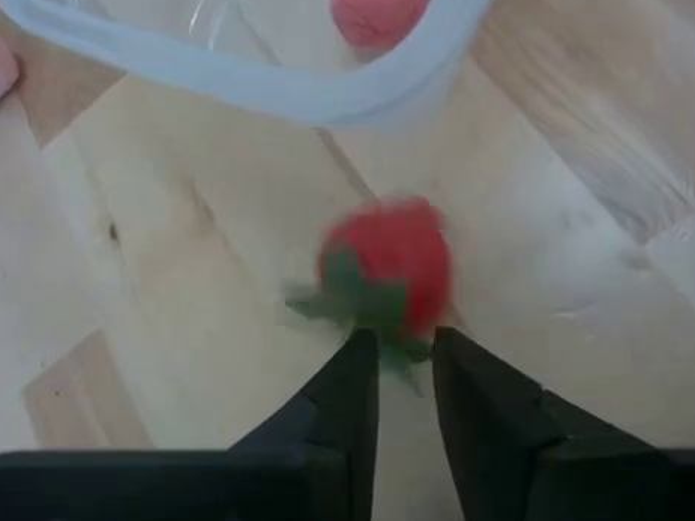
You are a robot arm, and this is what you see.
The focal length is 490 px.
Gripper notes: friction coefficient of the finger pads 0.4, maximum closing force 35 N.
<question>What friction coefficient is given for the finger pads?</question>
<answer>0.4</answer>
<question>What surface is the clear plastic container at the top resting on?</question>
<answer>The container is resting on a wooden surface.</answer>
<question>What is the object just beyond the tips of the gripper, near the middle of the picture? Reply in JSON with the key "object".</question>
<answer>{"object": "strawberry"}</answer>
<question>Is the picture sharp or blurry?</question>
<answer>Somewhat blurry</answer>
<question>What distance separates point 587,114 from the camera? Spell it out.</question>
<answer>twelve centimetres</answer>
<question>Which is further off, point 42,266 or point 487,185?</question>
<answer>point 42,266</answer>
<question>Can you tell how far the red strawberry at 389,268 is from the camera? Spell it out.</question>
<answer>twelve centimetres</answer>
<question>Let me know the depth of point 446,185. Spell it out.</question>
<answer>thirteen centimetres</answer>
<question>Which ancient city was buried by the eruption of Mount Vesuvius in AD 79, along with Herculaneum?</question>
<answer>Pompeii</answer>
